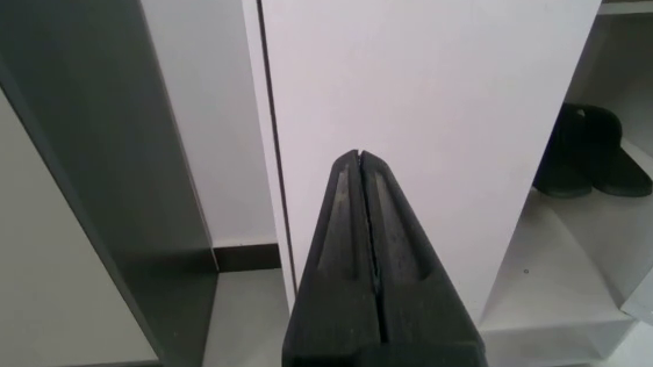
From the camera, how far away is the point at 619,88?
0.489 meters

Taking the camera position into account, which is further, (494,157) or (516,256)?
(516,256)

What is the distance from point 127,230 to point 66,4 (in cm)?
21.5

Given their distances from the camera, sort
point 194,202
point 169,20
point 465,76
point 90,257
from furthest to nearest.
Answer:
point 194,202, point 169,20, point 90,257, point 465,76

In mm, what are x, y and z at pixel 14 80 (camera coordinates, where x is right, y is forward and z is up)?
(-212, 256, 70)

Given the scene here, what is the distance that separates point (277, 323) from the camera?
25.54 inches

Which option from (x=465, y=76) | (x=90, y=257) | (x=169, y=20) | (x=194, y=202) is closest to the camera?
(x=465, y=76)

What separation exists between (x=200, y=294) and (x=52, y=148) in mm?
386

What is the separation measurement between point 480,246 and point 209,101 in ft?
1.303

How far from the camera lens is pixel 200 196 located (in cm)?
63.3

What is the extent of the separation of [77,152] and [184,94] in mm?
230

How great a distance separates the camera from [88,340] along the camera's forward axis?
0.434 meters

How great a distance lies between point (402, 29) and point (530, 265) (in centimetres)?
45.7

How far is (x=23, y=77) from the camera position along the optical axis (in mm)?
264

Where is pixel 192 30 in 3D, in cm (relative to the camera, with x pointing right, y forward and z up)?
(-16.9, 47.7, 19.3)

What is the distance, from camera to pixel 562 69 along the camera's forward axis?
0.884ft

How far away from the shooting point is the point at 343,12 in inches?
9.33

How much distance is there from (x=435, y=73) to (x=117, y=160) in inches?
12.42

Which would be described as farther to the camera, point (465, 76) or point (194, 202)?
point (194, 202)

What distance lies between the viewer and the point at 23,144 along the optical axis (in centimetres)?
28.1

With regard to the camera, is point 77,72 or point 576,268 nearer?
point 77,72

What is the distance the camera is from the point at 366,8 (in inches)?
9.30

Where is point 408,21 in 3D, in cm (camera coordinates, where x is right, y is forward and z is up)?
(5.3, 24.3, 10.4)
